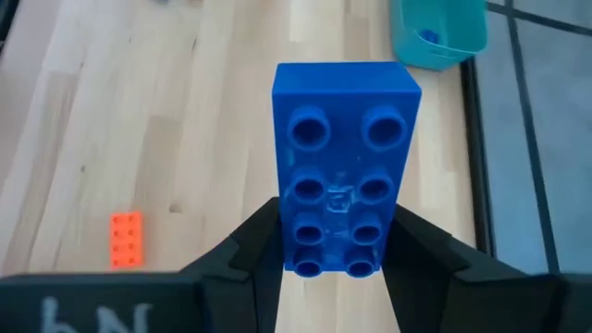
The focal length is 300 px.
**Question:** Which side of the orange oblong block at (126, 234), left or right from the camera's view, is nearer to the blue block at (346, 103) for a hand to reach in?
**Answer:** right

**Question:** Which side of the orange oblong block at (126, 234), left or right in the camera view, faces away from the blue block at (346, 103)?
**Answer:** left

